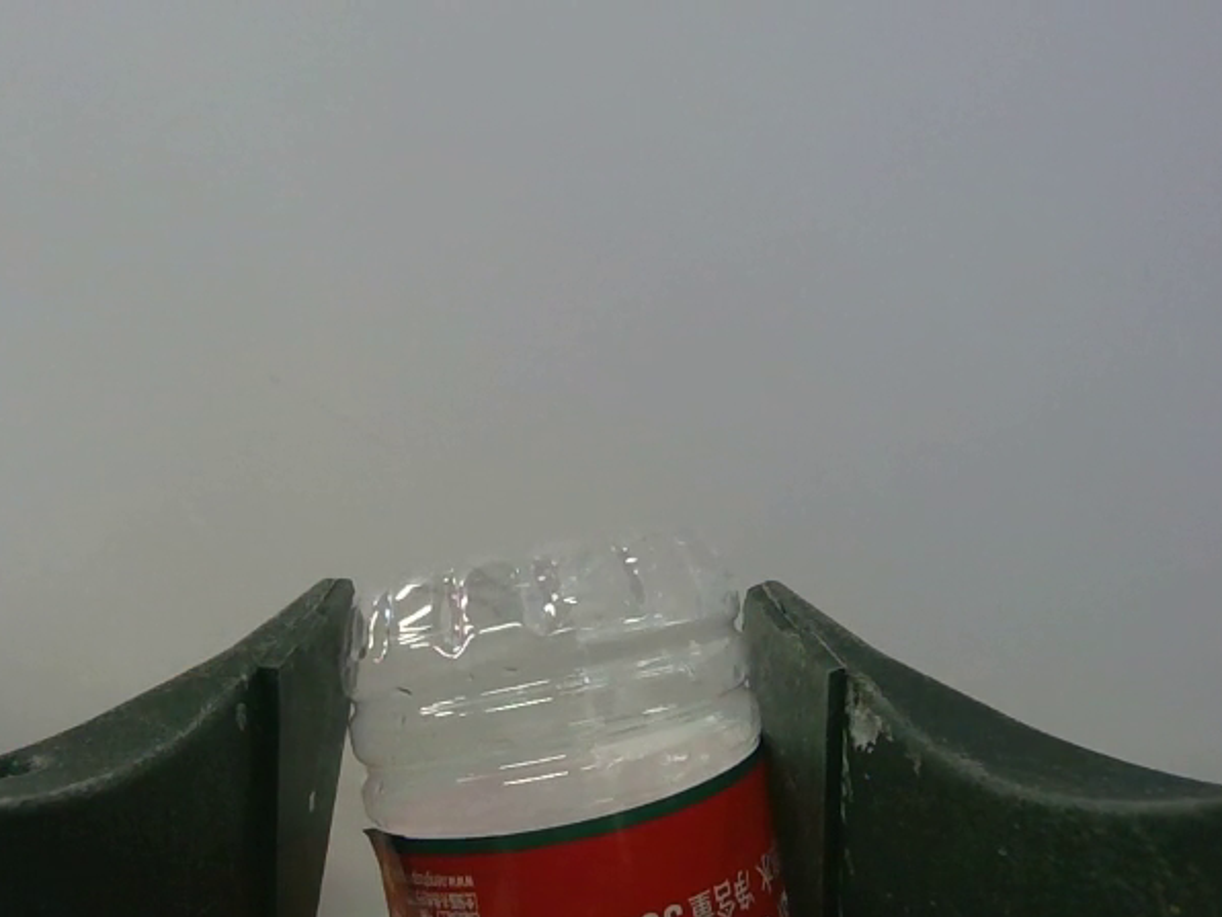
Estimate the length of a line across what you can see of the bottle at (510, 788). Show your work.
Physical span ≈ 5.3 cm
Edges: (367, 811), (758, 751)
Apparent span = √((758 − 367)² + (811 − 751)²) = 396 px
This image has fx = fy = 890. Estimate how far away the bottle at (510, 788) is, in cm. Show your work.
Depth = focal length × physical span / apparent span = 890 × 5.3 / 396 = 11.9 cm
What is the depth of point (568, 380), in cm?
35.1
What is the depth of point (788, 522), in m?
0.37
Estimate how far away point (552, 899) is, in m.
0.10
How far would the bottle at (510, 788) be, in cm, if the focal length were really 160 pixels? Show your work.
Depth = focal length × physical span / apparent span = 160 × 5.3 / 396 = 2.1 cm
